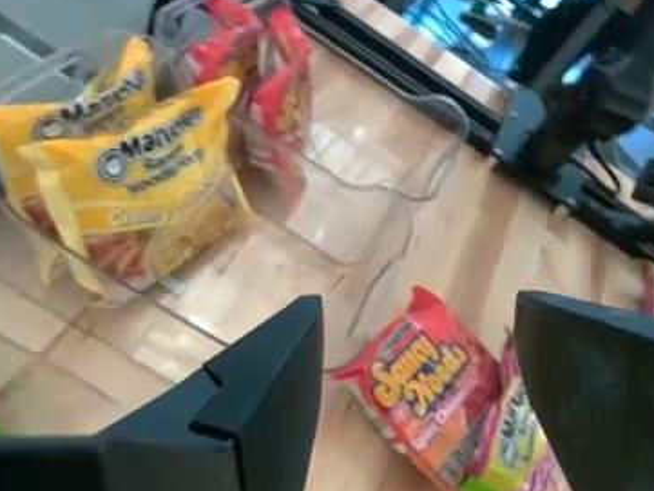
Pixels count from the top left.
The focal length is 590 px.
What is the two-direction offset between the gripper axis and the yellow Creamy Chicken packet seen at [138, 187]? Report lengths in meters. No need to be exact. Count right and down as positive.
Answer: (-0.15, +0.05)
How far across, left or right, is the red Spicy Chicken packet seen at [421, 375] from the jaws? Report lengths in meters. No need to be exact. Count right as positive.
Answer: +0.03
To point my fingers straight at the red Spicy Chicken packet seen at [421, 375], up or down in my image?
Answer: down
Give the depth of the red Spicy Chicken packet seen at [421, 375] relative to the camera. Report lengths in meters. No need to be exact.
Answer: 0.43
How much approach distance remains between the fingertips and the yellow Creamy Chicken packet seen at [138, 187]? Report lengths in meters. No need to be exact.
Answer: 0.25
